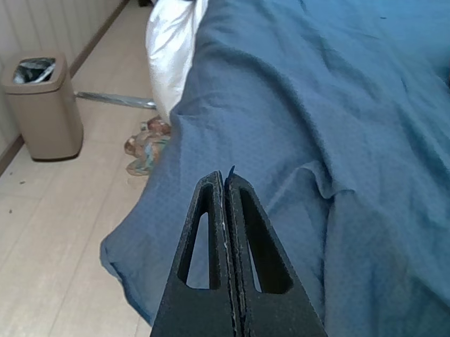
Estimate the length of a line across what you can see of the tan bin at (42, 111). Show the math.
Real size ≈ 34.1 cm
Edge pixels: (28, 52), (55, 160)
Size in pixels = √((55 - 28)² + (160 - 52)²) = 111 px
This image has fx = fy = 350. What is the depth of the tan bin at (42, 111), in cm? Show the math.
Depth = focal length × real size / size in pixels = 350 × 34.1 / 111 = 107.5 cm
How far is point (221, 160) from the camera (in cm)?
37.3
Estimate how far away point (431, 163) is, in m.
0.355
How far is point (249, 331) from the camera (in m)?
0.073
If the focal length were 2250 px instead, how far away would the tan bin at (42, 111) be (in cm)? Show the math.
Depth = focal length × real size / size in pixels = 2250 × 34.1 / 111 = 691.2 cm
